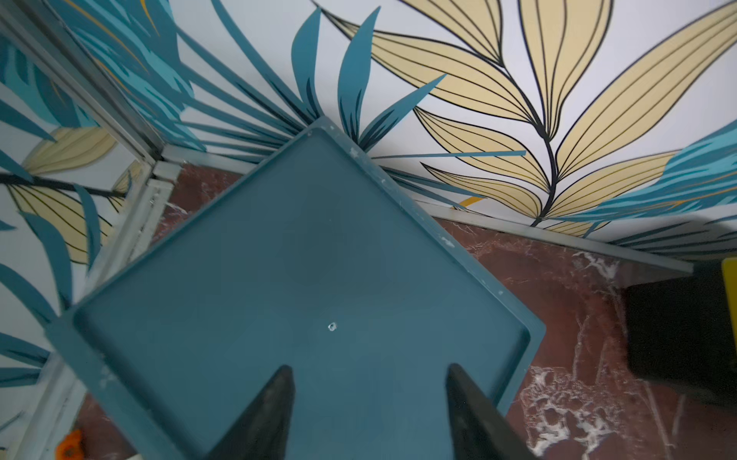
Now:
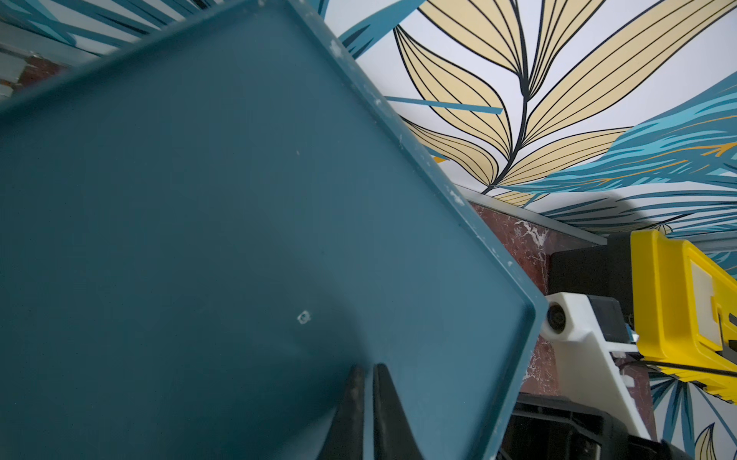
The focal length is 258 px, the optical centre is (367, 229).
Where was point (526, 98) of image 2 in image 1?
[547, 139]
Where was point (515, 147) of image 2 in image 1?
[552, 181]
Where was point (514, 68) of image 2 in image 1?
[525, 119]
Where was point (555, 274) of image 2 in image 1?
[633, 310]
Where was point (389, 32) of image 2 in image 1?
[410, 112]
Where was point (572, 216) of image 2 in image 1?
[652, 244]
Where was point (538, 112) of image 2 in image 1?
[564, 149]
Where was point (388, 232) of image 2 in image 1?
[393, 269]
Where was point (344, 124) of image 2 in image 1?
[361, 198]
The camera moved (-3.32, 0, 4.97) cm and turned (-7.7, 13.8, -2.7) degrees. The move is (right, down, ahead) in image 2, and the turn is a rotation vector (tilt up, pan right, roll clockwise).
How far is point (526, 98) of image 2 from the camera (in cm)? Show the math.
Same point in image 1: (547, 139)
Lens distortion: small, but non-square pixels can throw off triangulation
Depth by eye ≈ 27.9 cm
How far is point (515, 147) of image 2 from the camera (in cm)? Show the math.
Same point in image 1: (552, 181)
Lens distortion: small
Without the rotation = (552, 181) rotated by (7.7, -13.8, 2.7) degrees = (477, 159)
Shift in x = 477 − 515 = -38 px
Pixels from centre = 477 − 367 = 110 px
Depth = (focal length × move right − pixels from centre × move ahead) / shift = (258 × (-3.32) − 110 × 4.97) / (-38) = (-856.56 − 546.7) / (-38) = -1403.26 / (-38) = 36.9 cm
